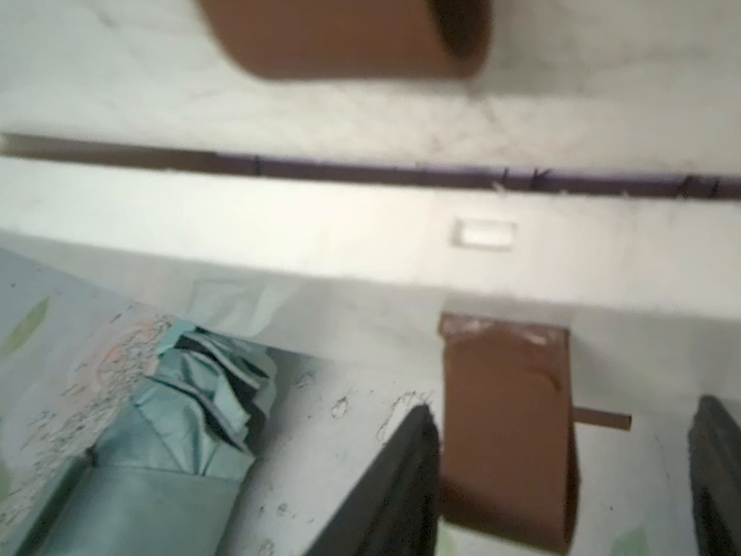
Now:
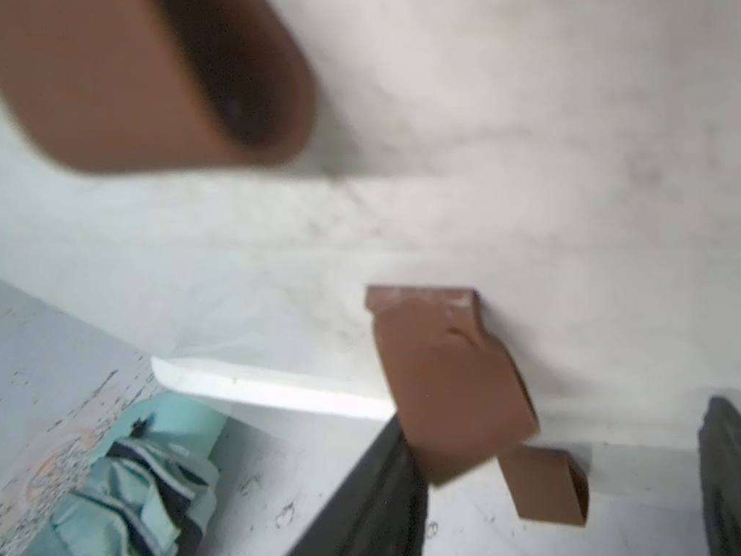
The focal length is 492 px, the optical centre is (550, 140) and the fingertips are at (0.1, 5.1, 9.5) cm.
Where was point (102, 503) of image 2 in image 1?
[177, 388]
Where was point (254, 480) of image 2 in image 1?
[308, 375]
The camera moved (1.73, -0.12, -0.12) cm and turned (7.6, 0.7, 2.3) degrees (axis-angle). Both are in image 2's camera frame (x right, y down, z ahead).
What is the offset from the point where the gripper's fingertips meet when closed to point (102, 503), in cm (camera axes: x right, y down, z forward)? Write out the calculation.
Match in image 1: (177, 388)
Lens distortion: small
Without the rotation = (177, 388) rotated by (-7.6, -0.7, -2.3) degrees = (148, 496)
Parallax in x = 148 - 102 = 46 px
Pixels from centre = 148 - 550 = -402 px
Depth = (focal length × move right - pixels from centre × move ahead) / parallax = (492 × 1.73 - (-402) × (-0.12)) / 46 = (851.16 - 48.24) / 46 = 802.92 / 46 = 17.5 cm
Right of the camera ≈ -16.1 cm
Down from the camera ≈ 12.1 cm
Offset = (right, down, depth) - fingertips = (-16.1, 12.1, 17.5) - (0.1, 5.1, 9.5) = (-16.2, 7.0, 8.0) cm
Between the fingers? no
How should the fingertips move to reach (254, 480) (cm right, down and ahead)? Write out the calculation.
Match in image 1: (308, 375)
Lens distortion: small
Without the rotation = (308, 375) rotated by (-7.6, -0.7, -2.3) degrees = (293, 474)
Parallax in x = 293 - 254 = 39 px
Pixels from centre = 293 - 550 = -257 px
Depth = (focal length × move right - pixels from centre × move ahead) / parallax = (492 × 1.73 - (-257) × (-0.12)) / 39 = (851.16 - 30.84) / 39 = 820.32 / 39 = 21.0 cm
Right of the camera ≈ -12.7 cm
Down from the camera ≈ 13.6 cm
Offset = (right, down, depth) - fingertips = (-12.7, 13.6, 21.0) - (0.1, 5.1, 9.5) = (-12.8, 8.5, 11.5) cm
Between the fingers? no
